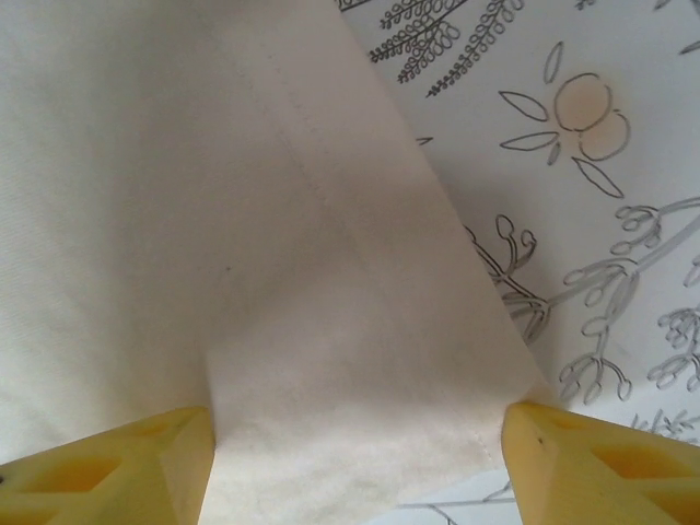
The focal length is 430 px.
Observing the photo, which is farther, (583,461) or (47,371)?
(47,371)

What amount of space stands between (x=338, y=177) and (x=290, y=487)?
0.248 feet

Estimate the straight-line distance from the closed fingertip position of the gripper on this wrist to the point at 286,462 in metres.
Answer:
0.02

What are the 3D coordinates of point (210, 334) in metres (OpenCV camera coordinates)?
(-0.030, 0.015, 0.090)

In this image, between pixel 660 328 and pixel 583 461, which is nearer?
pixel 583 461

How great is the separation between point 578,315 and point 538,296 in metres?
0.01

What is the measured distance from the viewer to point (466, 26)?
74mm

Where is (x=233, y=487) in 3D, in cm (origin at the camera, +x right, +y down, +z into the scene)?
(-2.9, 5.4, 10.2)

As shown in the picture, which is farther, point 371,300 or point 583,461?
point 371,300

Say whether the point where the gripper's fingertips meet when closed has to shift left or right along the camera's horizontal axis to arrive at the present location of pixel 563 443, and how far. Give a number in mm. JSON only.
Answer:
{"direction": "right", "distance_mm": 34}

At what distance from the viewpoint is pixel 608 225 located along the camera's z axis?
0.09 metres

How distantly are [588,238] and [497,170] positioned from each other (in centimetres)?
2.5

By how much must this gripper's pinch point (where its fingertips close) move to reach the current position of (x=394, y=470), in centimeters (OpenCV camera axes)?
(0.9, 1.5, 1.0)

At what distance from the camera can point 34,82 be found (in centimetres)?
7.4

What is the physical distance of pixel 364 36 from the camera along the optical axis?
0.07 metres

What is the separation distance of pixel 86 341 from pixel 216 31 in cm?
6.7

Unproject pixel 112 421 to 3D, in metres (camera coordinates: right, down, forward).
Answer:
(-0.054, 0.036, 0.095)

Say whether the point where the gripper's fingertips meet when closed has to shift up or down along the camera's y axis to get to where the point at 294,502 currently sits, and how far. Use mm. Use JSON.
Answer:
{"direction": "down", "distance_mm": 24}

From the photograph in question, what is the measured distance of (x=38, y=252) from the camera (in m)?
0.08

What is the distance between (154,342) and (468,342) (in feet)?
0.22

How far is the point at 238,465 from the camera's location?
3.94 inches

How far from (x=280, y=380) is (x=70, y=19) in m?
0.08

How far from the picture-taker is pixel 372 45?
7.4 cm

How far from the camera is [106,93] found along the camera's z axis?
75 millimetres

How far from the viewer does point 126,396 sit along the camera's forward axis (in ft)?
0.30
